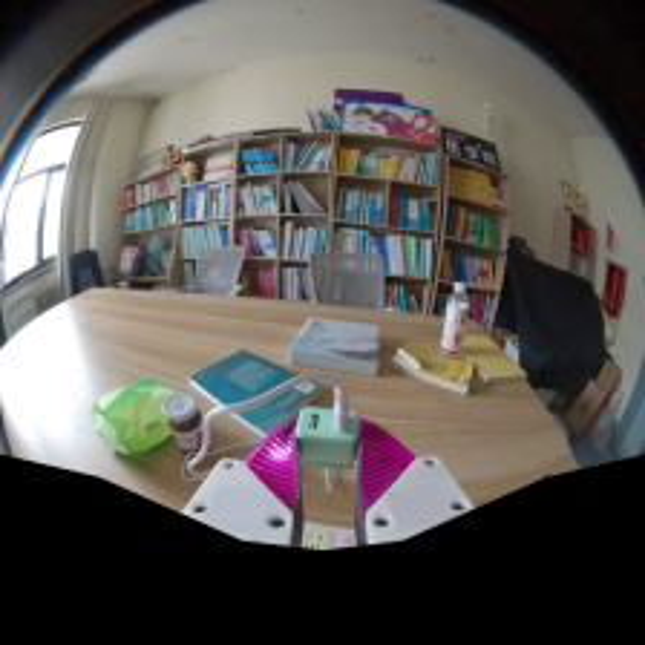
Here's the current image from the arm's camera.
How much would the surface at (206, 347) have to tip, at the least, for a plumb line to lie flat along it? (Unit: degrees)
90

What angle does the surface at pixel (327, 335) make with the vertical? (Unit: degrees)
89

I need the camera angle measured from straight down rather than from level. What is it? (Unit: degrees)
67

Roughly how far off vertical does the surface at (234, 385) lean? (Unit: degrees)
90

